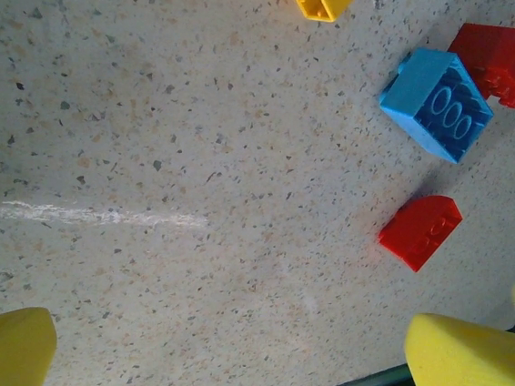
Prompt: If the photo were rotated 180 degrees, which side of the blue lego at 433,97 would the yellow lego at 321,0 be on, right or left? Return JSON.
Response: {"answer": "right"}

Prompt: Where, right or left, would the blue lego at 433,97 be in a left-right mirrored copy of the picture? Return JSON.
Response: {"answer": "left"}

